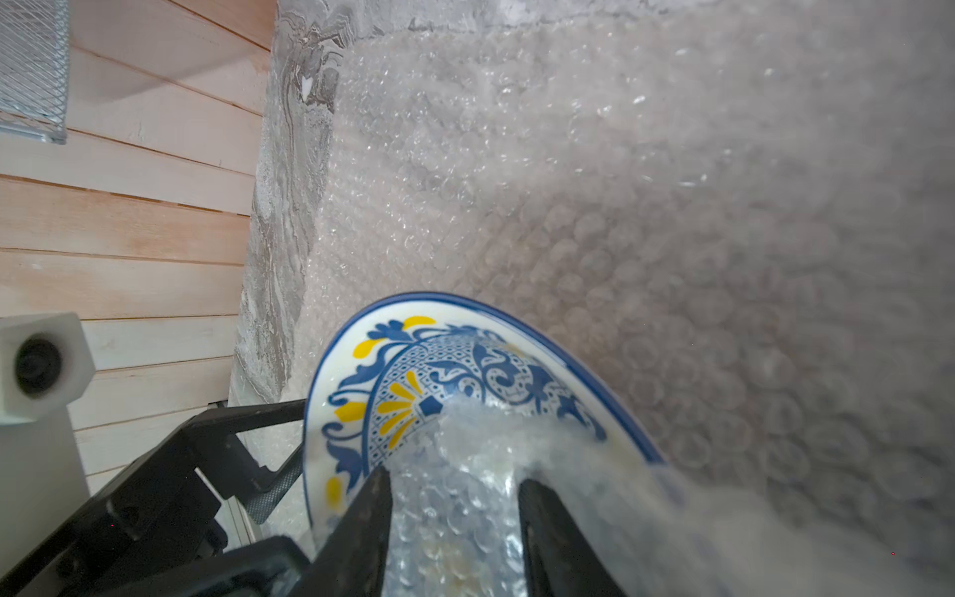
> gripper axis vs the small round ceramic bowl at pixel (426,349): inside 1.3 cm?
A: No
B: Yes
A
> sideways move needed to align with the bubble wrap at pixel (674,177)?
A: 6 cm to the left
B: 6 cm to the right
B
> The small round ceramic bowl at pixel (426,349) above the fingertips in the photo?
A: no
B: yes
B
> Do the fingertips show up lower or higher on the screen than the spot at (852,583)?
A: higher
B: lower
A
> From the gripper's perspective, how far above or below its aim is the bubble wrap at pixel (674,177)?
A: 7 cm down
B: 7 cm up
B
